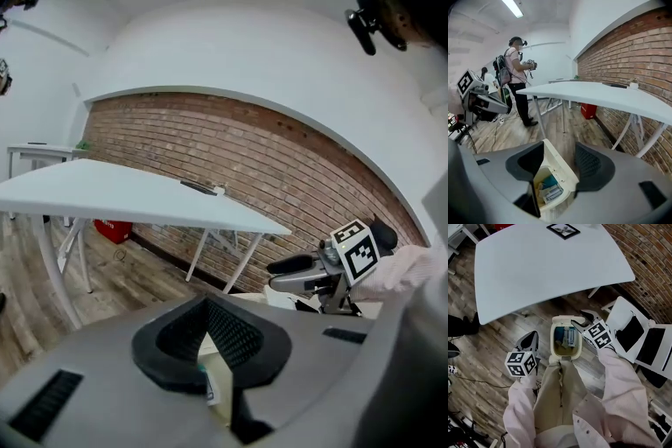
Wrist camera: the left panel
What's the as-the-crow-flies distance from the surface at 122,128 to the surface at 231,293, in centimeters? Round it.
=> 192 cm
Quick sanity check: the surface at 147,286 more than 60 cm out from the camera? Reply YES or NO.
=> YES
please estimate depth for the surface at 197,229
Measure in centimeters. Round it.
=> 102 cm
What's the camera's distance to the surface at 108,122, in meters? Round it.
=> 0.91 m
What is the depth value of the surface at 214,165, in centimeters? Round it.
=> 89 cm
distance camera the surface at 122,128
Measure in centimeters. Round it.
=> 91 cm
